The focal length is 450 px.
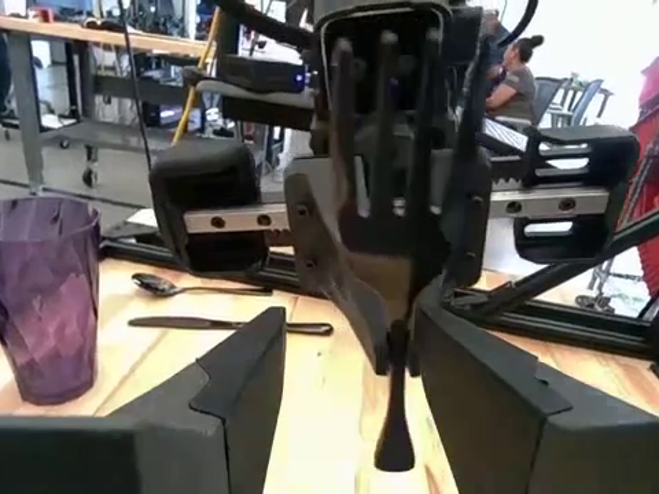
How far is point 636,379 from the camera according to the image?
0.527 metres

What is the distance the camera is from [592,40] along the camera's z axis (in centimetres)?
322.2

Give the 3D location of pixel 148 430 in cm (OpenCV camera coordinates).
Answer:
(-1.5, 1.5, 3.6)

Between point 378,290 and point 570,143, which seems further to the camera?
point 570,143

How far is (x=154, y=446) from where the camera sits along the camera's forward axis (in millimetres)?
36

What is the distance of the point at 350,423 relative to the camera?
0.398 m

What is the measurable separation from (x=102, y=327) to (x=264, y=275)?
0.669 ft

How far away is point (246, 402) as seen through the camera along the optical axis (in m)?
0.064

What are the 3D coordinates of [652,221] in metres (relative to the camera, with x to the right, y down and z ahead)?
(0.358, -0.028, 0.502)

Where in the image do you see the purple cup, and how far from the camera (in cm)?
(33, 297), 31.4 cm

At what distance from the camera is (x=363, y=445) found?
37.8cm

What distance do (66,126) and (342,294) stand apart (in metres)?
3.425

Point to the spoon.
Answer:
[153,284]

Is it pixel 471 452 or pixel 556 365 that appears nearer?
pixel 471 452

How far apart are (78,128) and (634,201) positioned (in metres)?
3.238

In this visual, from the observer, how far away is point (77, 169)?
3.147 metres

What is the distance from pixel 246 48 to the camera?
87.8 centimetres

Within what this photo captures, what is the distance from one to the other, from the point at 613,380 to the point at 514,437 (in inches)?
21.92

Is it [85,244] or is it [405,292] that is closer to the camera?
[405,292]
